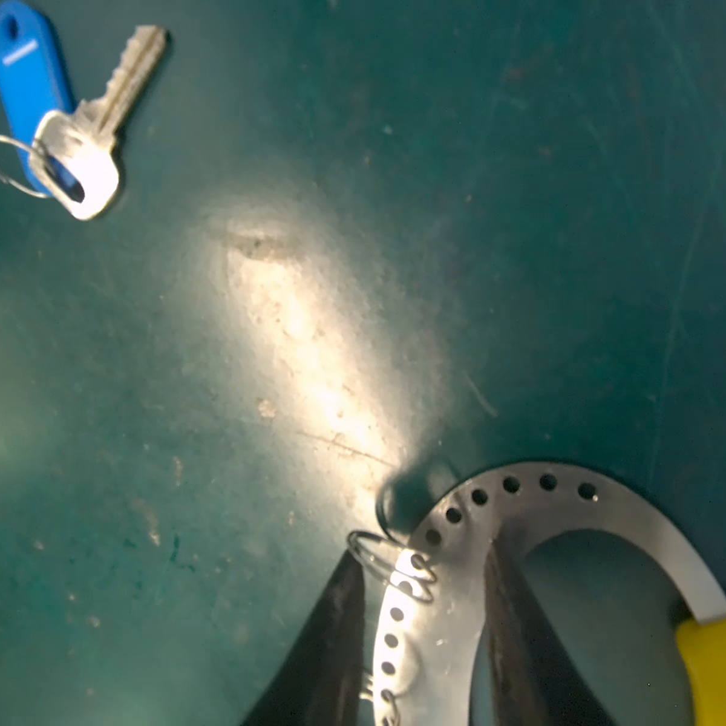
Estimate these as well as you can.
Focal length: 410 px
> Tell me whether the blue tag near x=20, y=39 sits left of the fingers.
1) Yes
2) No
1) Yes
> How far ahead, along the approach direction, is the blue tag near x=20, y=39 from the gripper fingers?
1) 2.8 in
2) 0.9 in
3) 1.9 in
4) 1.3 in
1) 2.8 in
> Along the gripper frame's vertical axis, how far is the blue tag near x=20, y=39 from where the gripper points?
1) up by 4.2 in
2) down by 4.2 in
1) up by 4.2 in
